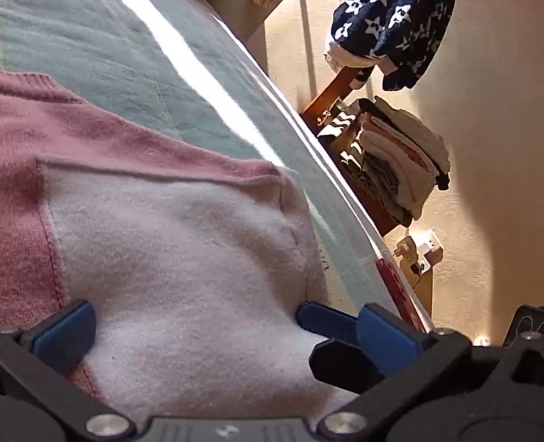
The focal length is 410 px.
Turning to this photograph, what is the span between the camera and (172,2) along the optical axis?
539 millimetres

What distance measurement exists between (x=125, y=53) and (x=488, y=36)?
1.35 m

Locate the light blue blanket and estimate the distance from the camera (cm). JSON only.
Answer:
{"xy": [14, 7], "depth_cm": 26.9}

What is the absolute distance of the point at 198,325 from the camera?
16.7 centimetres

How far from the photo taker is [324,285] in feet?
0.90

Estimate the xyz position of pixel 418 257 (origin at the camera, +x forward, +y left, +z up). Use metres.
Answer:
(1.389, -0.530, -0.134)

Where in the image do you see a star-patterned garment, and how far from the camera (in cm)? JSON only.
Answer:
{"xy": [394, 7], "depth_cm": 81.9}

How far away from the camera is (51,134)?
172 mm

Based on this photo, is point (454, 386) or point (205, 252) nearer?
point (454, 386)

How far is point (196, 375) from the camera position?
0.15m

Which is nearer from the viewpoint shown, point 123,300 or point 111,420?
point 111,420

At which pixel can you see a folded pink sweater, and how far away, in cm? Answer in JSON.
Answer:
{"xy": [177, 235], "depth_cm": 19.2}

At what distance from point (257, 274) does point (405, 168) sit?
2.743 feet

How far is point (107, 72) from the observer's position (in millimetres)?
310

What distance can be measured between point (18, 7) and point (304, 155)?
1.209 ft

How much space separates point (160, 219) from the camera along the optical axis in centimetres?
19.1

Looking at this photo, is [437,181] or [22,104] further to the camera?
[437,181]

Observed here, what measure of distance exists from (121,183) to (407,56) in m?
1.00

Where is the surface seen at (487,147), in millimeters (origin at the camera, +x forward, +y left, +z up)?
(1247, -755, 245)

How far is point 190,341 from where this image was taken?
6.21 inches
